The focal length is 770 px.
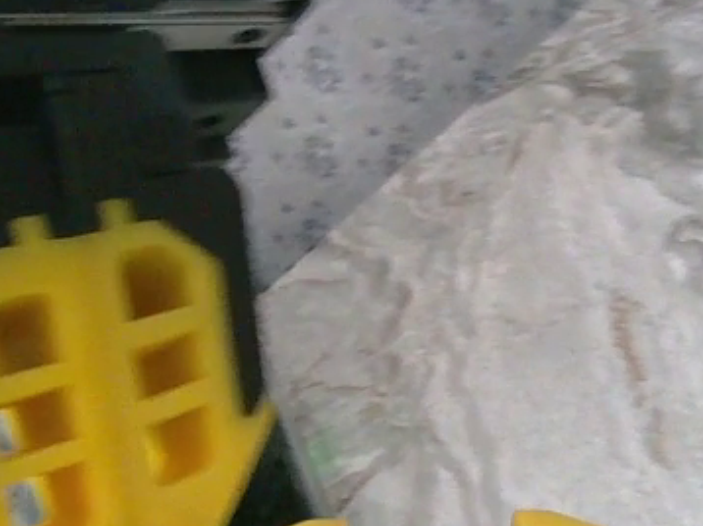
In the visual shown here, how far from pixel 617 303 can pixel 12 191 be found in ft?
1.274

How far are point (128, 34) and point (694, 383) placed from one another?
33.8 cm

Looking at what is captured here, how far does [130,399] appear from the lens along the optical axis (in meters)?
0.111

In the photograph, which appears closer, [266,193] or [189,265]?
[189,265]

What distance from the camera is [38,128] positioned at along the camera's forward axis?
0.352 feet

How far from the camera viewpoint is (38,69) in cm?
10.4

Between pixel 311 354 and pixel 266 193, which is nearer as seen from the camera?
pixel 311 354

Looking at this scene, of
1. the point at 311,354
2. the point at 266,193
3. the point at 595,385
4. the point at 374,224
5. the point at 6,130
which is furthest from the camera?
the point at 266,193

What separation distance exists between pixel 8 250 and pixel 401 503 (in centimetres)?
37.6

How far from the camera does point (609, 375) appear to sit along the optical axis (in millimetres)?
405

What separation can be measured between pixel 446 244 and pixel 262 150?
24.2 centimetres

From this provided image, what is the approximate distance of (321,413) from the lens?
1.802 feet

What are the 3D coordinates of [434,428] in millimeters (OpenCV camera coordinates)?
(52, 101, 466)

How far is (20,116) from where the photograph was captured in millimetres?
109

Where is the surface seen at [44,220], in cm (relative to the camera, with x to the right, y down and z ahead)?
(-4.1, -0.6, 10.6)

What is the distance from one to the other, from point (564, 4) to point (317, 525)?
0.773 metres

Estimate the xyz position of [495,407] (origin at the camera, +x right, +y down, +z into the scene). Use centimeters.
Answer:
(8.5, 8.5, 44.4)

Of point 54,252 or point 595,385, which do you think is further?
point 595,385

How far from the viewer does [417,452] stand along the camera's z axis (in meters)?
0.461

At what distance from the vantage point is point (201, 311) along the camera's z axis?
0.392ft

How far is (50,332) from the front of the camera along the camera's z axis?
0.107 m

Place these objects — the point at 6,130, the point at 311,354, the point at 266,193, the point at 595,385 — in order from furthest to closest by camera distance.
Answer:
1. the point at 266,193
2. the point at 311,354
3. the point at 595,385
4. the point at 6,130

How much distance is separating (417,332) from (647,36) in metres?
0.305
